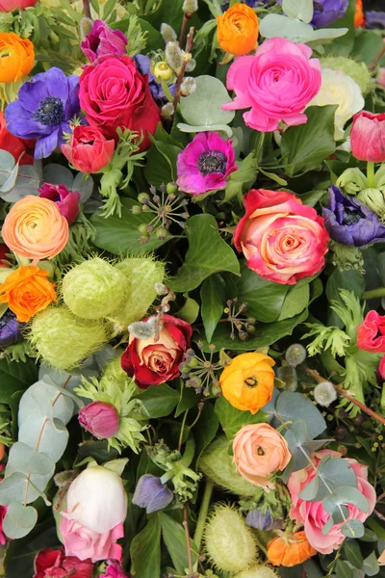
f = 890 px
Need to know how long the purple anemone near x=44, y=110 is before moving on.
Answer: 2.5 in
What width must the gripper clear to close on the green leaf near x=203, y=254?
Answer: 2.1 in
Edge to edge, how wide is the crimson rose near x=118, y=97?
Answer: 2.7 in
